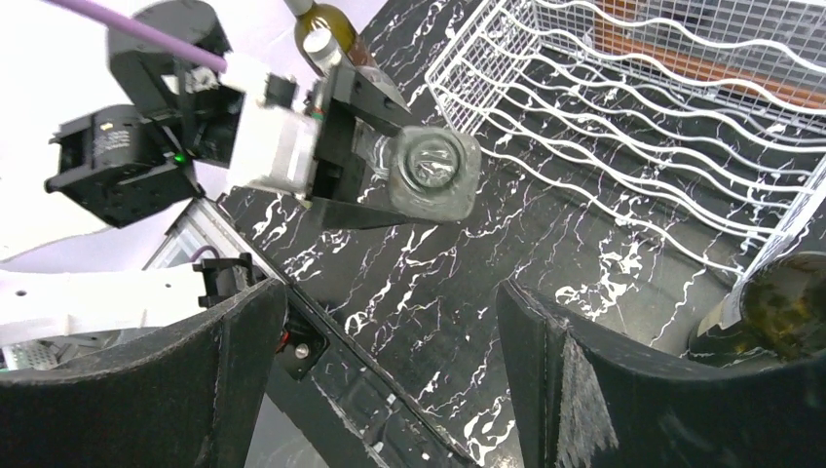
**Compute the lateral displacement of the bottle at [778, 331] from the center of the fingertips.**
21.7 cm to the right

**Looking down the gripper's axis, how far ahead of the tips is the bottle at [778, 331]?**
2.8 cm

